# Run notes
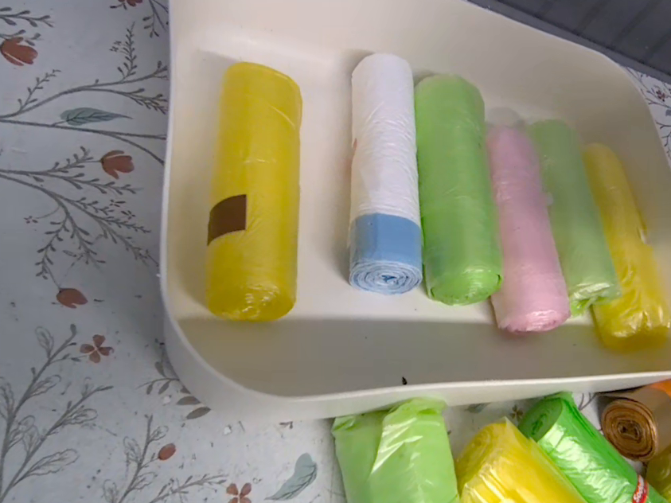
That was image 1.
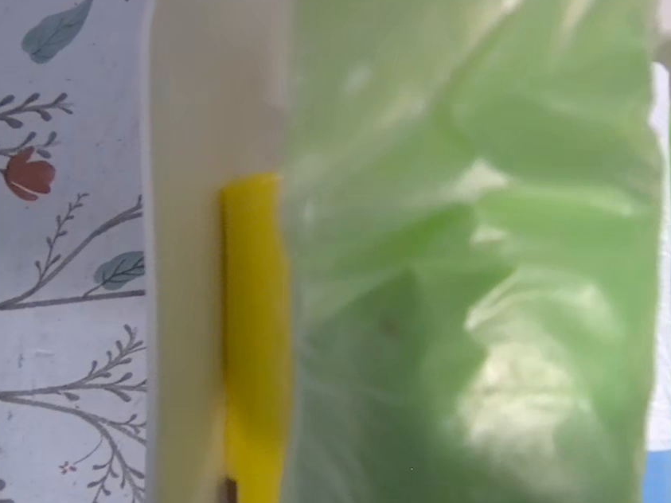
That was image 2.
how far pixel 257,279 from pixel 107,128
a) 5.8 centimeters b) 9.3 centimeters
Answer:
b) 9.3 centimeters
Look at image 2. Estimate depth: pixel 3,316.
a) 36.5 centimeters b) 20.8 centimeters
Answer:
b) 20.8 centimeters
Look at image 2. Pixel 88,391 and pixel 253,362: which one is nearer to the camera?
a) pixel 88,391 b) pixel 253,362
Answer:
b) pixel 253,362
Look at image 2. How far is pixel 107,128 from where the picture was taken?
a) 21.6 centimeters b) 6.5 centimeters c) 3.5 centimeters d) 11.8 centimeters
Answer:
a) 21.6 centimeters
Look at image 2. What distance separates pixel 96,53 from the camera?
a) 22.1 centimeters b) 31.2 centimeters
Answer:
a) 22.1 centimeters
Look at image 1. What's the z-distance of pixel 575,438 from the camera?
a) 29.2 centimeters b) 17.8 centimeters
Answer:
a) 29.2 centimeters
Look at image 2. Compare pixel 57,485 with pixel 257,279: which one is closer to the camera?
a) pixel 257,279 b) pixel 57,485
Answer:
a) pixel 257,279
